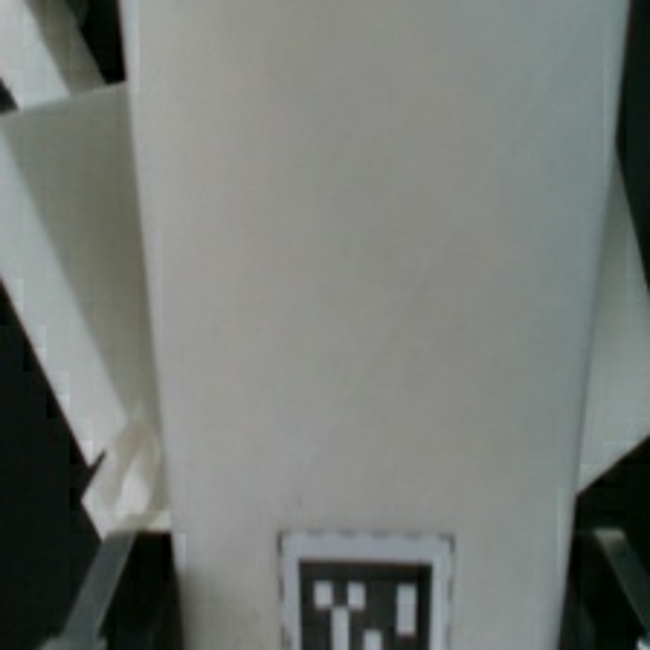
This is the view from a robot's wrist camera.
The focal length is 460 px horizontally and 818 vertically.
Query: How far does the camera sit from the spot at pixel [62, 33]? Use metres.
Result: 0.203 meters
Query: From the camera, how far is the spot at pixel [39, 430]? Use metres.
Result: 0.260 meters
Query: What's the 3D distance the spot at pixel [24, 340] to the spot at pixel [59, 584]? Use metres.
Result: 0.091 meters
